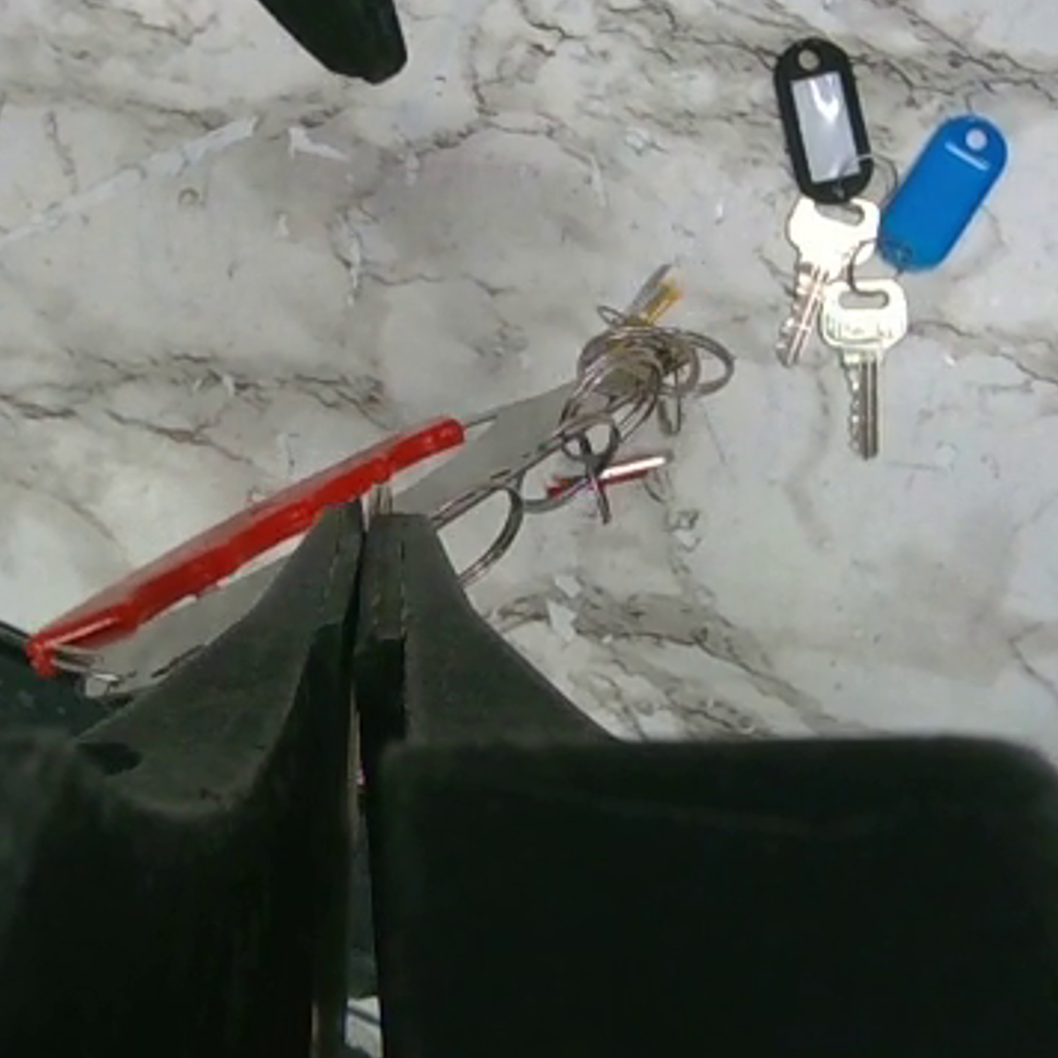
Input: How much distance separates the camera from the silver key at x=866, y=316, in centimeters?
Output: 34.1
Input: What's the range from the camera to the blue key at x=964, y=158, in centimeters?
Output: 33.4
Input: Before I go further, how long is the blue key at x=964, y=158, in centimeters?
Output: 4.9
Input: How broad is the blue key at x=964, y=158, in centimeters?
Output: 2.1
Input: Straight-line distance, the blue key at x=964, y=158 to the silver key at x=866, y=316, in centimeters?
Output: 5.2
